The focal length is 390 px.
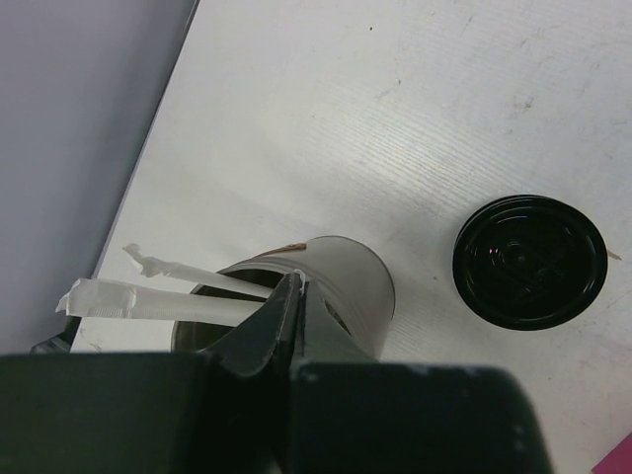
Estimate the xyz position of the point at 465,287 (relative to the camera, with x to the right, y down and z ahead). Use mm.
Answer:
(103, 31, 263)

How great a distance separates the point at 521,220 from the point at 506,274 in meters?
0.040

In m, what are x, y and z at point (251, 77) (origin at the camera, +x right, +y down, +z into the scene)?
(-0.055, -0.144, 0.341)

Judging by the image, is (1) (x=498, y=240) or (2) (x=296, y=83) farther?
(2) (x=296, y=83)

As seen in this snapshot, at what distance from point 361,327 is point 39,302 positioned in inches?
15.14

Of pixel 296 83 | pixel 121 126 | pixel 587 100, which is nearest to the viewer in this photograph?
pixel 587 100

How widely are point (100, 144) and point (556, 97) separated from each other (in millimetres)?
397

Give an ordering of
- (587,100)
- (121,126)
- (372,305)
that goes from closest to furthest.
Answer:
(372,305)
(587,100)
(121,126)

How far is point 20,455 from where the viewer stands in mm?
29

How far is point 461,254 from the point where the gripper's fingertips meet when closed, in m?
0.151

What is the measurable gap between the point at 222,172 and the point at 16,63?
0.546 ft

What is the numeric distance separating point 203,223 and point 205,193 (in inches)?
1.14

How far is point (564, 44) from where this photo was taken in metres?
0.273

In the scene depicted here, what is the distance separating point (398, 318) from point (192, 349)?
0.584 feet

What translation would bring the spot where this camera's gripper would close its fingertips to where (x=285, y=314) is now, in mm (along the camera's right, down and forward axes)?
(-2, 2, -47)

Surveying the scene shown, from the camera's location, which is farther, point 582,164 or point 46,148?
point 46,148

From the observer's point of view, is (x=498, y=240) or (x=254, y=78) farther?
(x=254, y=78)

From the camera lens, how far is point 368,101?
31.5cm

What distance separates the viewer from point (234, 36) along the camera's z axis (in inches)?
13.43

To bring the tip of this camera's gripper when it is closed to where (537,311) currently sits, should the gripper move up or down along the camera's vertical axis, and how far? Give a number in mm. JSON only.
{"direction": "down", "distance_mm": 30}

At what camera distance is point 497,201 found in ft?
0.828

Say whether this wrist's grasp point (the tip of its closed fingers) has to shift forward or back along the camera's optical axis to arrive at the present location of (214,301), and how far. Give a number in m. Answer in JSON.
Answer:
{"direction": "forward", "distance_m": 0.048}

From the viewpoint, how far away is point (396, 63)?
1.003ft

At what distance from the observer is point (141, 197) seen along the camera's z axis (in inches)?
15.21

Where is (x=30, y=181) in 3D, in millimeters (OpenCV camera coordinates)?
(-245, -52, 331)

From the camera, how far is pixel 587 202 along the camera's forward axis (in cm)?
27.9

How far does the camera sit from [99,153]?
38.1cm
